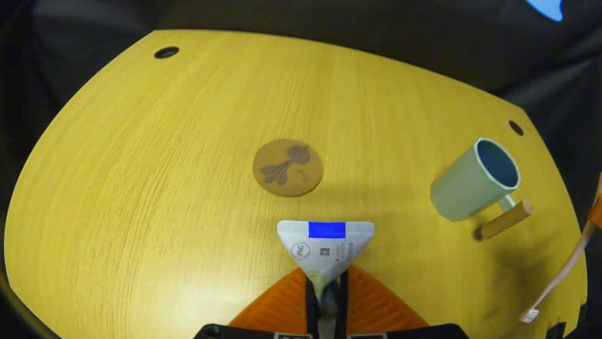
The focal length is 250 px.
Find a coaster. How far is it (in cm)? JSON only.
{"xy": [288, 170], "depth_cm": 26.7}
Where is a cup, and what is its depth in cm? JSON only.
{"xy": [477, 181], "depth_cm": 21.8}
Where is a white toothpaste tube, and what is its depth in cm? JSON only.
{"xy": [322, 243], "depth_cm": 12.4}
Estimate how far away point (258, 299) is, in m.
0.099
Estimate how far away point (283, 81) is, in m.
0.364
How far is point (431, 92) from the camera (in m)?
0.454
